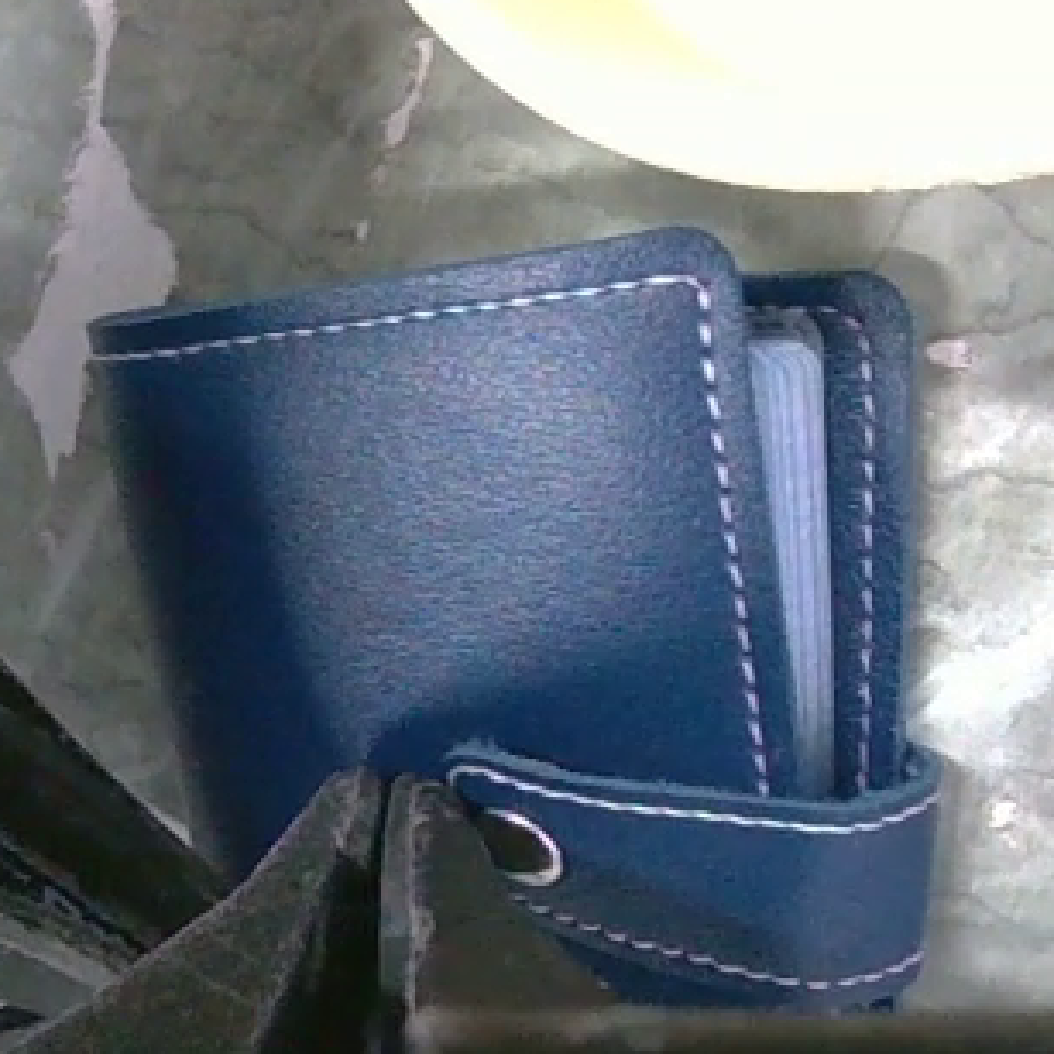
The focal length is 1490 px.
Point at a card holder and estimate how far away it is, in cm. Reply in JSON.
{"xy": [516, 482], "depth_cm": 13.2}
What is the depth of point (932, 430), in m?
0.134
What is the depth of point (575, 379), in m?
0.126
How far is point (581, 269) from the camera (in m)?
0.123
